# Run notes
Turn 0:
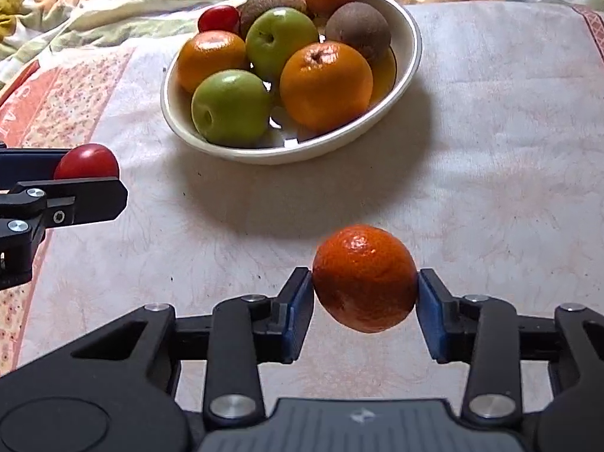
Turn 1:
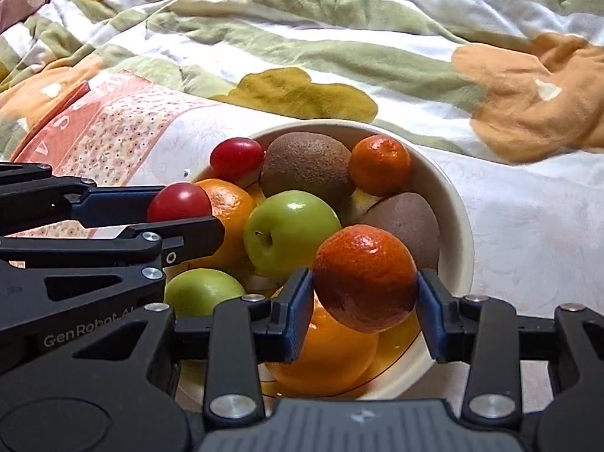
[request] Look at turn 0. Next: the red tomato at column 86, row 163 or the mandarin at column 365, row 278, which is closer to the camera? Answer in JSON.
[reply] {"value": "mandarin"}
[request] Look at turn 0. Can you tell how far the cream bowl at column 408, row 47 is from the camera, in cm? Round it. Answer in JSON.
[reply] {"value_cm": 32}
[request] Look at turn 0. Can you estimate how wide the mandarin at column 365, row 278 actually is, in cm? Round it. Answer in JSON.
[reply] {"value_cm": 3}
